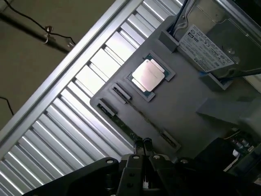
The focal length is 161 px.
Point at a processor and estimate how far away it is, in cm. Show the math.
Location: (148, 76)
Endpoints: (137, 86), (157, 66)
Span in pixels = √((157 - 137)² + (86 - 66)²) = 28 px
Real span ≈ 4.4 cm
Distance from the camera = focal length × real span / span in pixels = 161 × 4.4 / 28 = 25.3 cm
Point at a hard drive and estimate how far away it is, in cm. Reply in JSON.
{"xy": [208, 45], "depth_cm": 17.9}
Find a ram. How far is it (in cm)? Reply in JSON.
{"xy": [127, 129], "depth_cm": 26.3}
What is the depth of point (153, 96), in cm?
26.7
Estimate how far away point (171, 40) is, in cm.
23.0
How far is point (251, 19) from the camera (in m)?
0.120
